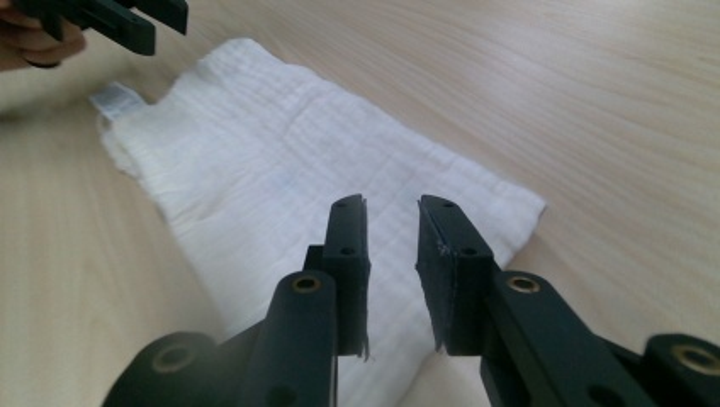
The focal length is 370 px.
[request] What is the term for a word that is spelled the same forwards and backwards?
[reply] A palindrome
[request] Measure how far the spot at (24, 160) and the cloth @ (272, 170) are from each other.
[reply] 22.8 cm
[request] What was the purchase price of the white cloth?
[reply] The price of the cloth cannot be determined from the photo.
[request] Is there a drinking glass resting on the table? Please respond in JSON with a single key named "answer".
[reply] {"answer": "no"}
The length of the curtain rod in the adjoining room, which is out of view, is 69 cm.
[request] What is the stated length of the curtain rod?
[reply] 69 cm
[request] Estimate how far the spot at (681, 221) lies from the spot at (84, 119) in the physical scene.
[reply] 41.7 cm
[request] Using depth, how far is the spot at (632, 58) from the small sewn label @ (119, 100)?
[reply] 39.0 cm
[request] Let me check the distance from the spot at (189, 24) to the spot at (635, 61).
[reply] 40.5 cm
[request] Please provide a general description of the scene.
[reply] A white cloth with a small tag lies on a light wood-grain surface. The two dark jaws of a gripper extend over it from the bottom of the view, and part of a hand and another dark implement appear at the upper left.
